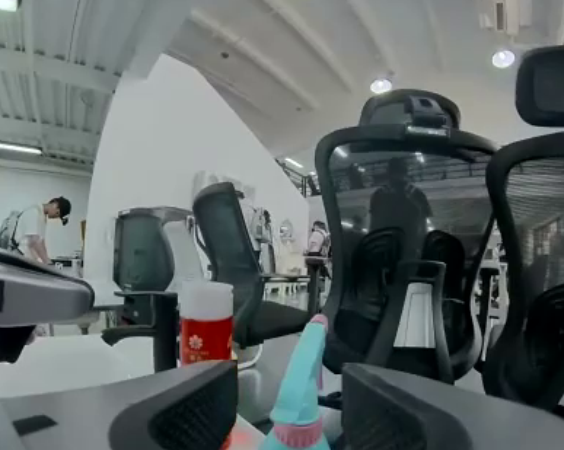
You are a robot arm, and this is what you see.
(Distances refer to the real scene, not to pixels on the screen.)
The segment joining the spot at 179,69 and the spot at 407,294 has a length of 154.5 in.
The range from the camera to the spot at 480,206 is 17.8 in.
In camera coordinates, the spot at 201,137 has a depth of 121.7 in.
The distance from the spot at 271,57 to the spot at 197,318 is 248.2 in.
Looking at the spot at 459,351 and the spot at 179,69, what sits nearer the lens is the spot at 459,351.
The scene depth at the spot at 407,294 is 17.8 in.
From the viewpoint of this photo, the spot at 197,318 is 8.0 in away.
